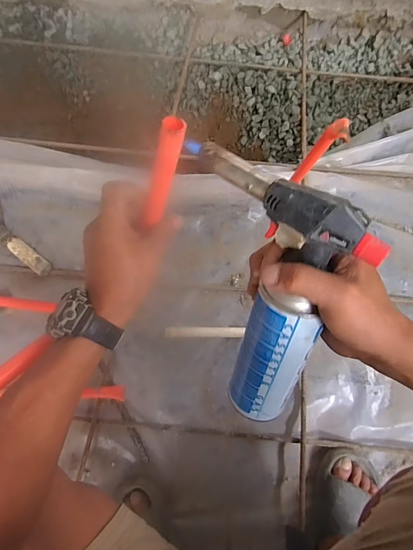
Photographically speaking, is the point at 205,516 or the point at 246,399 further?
the point at 205,516

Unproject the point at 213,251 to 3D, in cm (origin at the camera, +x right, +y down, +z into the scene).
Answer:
(1.6, -5.5, 80.6)

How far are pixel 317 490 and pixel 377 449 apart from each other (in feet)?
0.49

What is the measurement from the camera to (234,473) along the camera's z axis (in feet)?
2.26

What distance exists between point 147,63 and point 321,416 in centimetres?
96.5

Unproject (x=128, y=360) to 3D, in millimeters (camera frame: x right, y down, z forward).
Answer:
(-164, 180, 726)

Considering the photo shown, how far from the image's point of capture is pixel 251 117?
88.8cm

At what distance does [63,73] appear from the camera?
93.1 cm

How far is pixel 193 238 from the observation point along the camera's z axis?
81.1 cm

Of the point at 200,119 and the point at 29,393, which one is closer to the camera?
the point at 29,393

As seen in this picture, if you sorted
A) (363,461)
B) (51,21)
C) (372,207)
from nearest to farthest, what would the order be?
(363,461), (372,207), (51,21)

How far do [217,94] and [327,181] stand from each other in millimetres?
370

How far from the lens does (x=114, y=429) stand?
2.304 ft

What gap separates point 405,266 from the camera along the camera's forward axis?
733 millimetres

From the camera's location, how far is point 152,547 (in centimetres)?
40.2

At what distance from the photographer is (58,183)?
0.79 metres

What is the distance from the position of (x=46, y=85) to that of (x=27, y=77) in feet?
0.20

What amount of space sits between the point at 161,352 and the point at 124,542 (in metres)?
0.39

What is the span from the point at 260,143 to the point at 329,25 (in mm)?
426

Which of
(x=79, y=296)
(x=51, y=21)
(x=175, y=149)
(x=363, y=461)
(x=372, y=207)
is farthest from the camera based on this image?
(x=51, y=21)

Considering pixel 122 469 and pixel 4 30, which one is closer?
pixel 122 469

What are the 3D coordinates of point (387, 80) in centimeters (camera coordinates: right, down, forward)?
(48.9, -52.4, 93.3)

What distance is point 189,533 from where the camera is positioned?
66.0 centimetres
